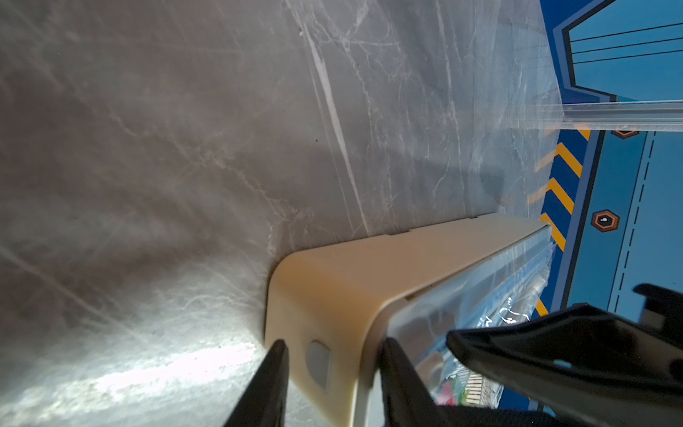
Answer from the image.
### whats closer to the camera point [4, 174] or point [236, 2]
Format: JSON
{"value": "point [4, 174]"}

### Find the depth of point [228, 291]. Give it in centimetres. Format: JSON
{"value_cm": 11.8}

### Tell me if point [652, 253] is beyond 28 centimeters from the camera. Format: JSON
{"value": true}

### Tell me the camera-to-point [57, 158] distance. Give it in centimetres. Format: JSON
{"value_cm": 7.3}

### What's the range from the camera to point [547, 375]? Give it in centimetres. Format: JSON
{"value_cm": 9.2}

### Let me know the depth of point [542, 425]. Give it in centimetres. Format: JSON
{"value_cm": 12.5}

